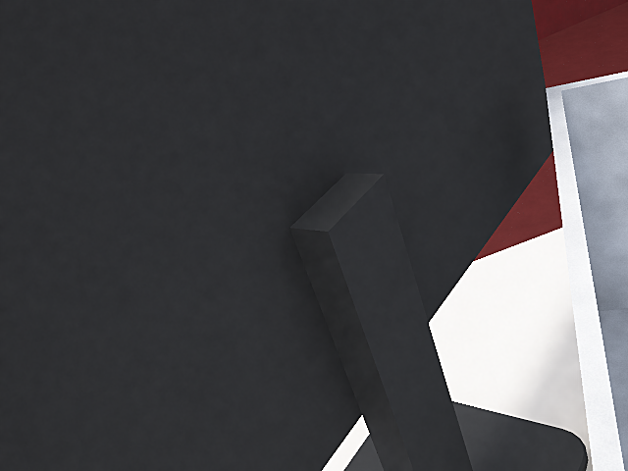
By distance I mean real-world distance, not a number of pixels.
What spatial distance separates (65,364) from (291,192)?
0.145 metres

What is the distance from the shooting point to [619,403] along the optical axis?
22.08 inches

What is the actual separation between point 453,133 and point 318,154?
0.148 m

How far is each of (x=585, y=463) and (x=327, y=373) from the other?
23.4 cm

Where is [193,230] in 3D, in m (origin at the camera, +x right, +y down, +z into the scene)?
(-0.054, -0.002, 0.323)

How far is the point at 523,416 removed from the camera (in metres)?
0.583

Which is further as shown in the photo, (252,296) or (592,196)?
(592,196)

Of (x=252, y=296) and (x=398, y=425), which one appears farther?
(x=398, y=425)

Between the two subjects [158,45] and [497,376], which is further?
[497,376]

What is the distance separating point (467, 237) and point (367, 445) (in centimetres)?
19.6

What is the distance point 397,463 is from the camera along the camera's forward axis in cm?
44.5

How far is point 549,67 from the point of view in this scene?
3442 mm

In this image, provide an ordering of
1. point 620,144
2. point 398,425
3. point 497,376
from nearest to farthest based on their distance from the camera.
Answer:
1. point 398,425
2. point 620,144
3. point 497,376

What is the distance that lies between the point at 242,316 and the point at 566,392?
1.148 ft

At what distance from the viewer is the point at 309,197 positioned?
384 mm

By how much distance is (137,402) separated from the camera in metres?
0.307

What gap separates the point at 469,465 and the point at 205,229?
0.281 m

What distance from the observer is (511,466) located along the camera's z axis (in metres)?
0.535

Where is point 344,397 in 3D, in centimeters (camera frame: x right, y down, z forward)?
(1.8, 9.5, 42.3)

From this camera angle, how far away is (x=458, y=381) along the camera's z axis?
0.639 m

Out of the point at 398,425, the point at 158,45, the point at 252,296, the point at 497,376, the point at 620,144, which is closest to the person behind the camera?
the point at 158,45

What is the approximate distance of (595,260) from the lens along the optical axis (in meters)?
0.625

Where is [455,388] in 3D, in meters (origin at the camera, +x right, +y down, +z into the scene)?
(0.124, 0.133, 0.633)
